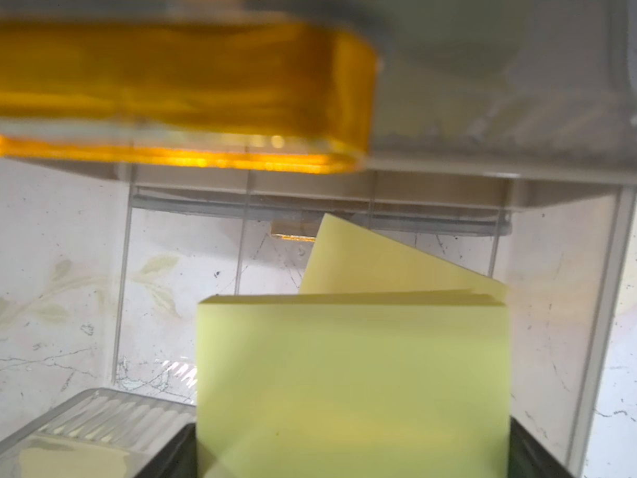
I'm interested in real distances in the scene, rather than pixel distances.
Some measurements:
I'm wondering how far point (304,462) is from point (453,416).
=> 35 millimetres
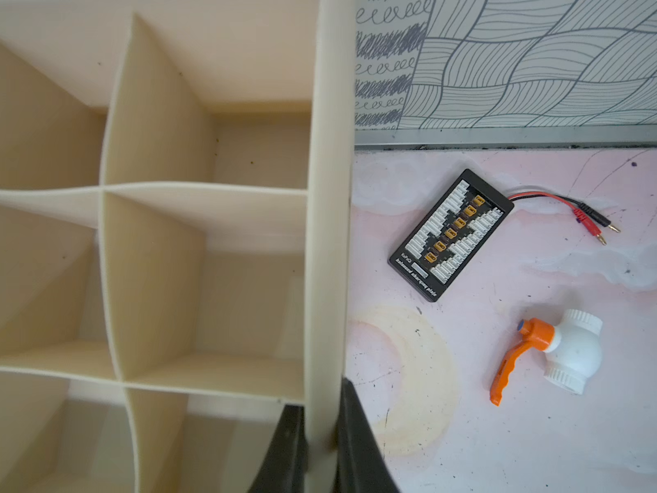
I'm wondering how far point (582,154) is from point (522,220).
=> 110 millimetres
